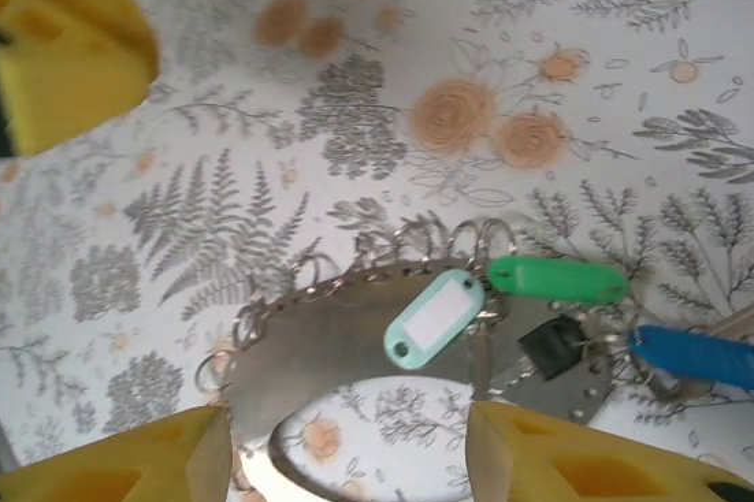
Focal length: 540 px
> The blue tag at (743, 365), left of the hand or right of it?
A: left
B: right
B: right
> Is the fingertip distance to the green-tagged key shorter than 6 centimeters?
A: No
B: Yes
A: No
> Tell me how far into the scene the blue tag at (743, 365) sits, measured from the camera.
A: 9.4 centimeters
B: 16.5 centimeters
C: 29.2 centimeters
D: 5.3 centimeters
B: 16.5 centimeters
